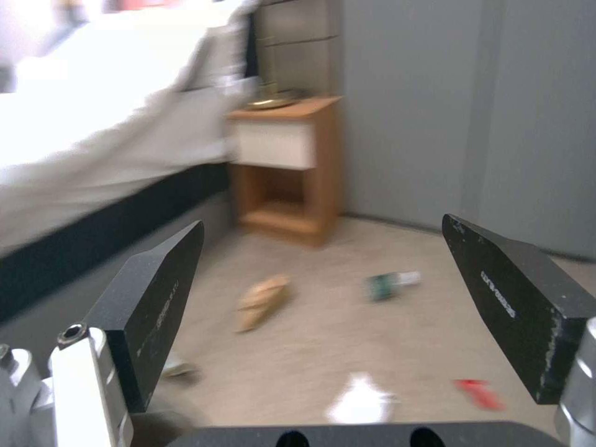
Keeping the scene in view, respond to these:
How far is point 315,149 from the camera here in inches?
40.60

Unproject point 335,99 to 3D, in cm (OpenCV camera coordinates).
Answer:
(13.2, -34.1, 111.1)

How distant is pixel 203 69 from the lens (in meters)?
1.067

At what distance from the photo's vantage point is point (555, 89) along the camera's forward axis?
2.839ft

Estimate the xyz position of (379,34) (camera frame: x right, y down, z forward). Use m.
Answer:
(0.259, -0.460, 0.981)

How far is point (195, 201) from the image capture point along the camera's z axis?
1141 mm

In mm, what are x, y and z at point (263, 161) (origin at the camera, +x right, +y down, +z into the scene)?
(-135, -172, 1128)

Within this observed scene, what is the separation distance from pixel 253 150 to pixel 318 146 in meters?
0.255

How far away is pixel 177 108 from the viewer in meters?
1.007

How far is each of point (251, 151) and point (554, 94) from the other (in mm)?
961

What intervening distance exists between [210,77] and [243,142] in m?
0.205

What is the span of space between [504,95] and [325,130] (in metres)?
0.555

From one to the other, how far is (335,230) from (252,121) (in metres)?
0.463

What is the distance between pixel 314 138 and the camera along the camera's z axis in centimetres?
101.4

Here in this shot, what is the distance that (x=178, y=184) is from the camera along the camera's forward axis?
1.075 meters

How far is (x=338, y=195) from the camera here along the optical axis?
1.218m

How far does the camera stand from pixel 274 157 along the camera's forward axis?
43.06 inches
